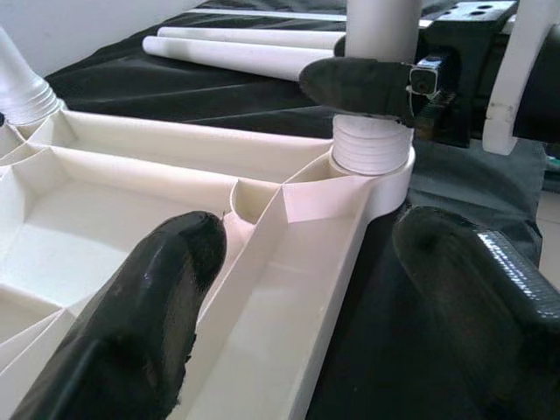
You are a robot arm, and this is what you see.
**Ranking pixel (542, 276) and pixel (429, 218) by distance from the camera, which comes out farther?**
Pixel (429, 218)

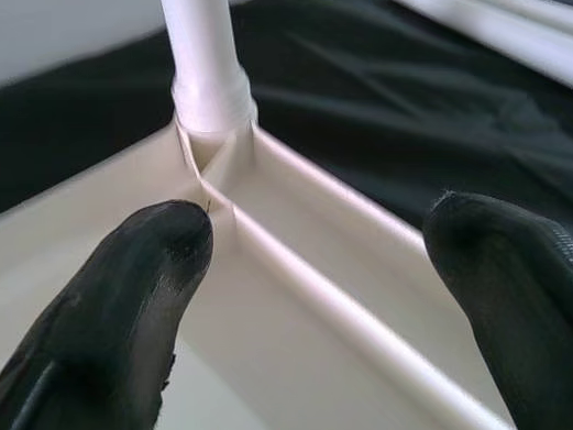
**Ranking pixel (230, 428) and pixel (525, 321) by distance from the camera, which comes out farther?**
Pixel (230, 428)

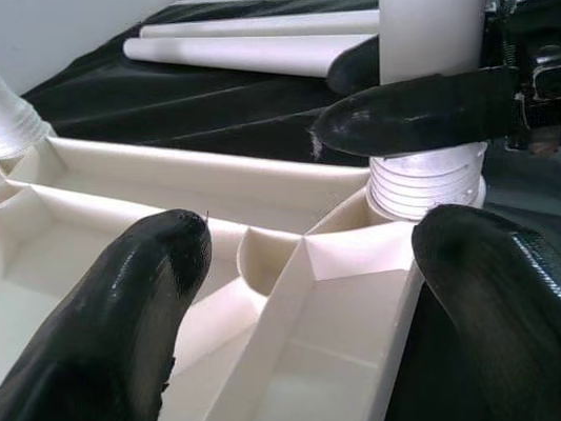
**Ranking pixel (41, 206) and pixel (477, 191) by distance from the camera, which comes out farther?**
Pixel (41, 206)

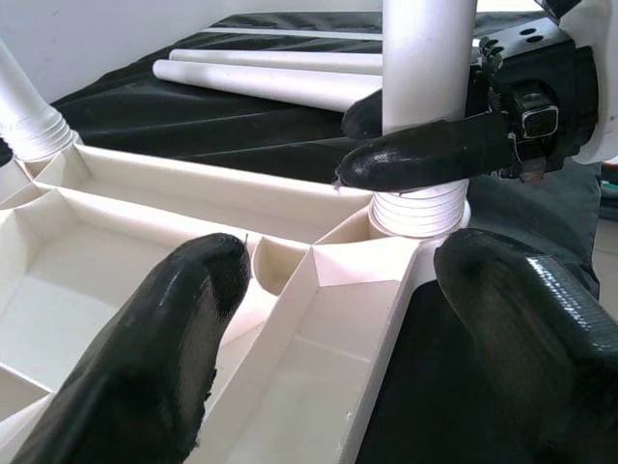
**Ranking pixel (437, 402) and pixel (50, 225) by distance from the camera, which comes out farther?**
Pixel (50, 225)

